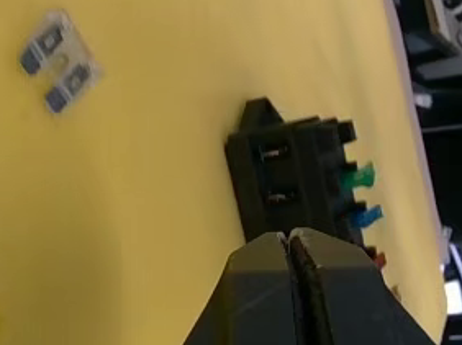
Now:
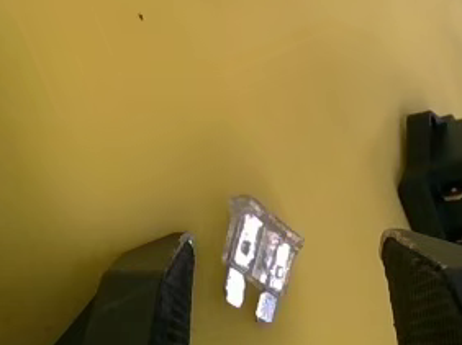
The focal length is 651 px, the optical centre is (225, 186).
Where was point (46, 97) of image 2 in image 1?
out of view
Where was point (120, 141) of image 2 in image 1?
out of view
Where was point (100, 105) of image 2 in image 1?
out of view
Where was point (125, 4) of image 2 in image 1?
out of view
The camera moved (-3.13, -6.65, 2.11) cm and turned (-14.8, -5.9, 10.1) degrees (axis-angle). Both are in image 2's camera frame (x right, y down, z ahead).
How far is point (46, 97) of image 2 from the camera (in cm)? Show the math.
In image 1: out of view, so can't triangulate
Estimated depth ≈ 8.6 cm
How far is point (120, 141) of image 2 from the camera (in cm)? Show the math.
In image 1: out of view, so can't triangulate
Estimated depth ≈ 9.5 cm
